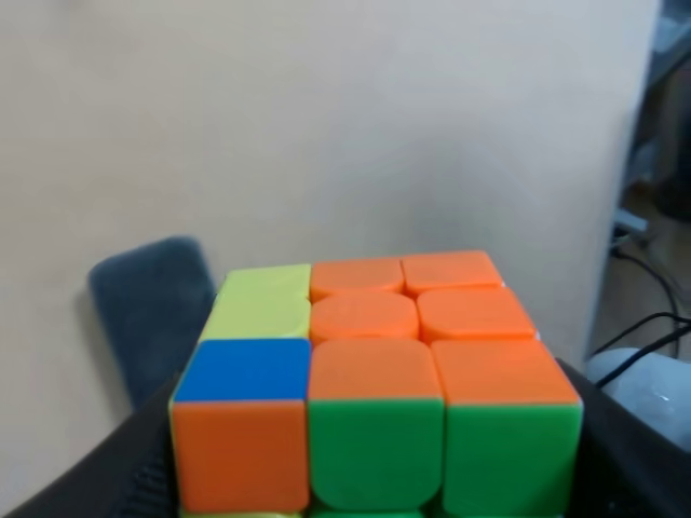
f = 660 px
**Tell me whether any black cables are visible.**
Yes, on the right.

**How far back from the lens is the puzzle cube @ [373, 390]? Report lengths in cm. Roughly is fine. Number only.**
9

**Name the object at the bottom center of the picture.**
It is a multicolored puzzle cube.

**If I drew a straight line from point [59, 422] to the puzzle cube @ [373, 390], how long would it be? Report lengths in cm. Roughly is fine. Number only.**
28

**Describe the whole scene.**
A twisty puzzle cube with orange, green, blue and yellow pieces sits close to the camera at the bottom of the view, between dark gripper parts. Behind it is a pale, blurry surface with a dark rounded rectangular object on it. Black cables and a whitish object are visible off to the right.

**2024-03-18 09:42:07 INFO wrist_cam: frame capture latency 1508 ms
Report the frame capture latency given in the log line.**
The frame capture latency is 1508 ms.

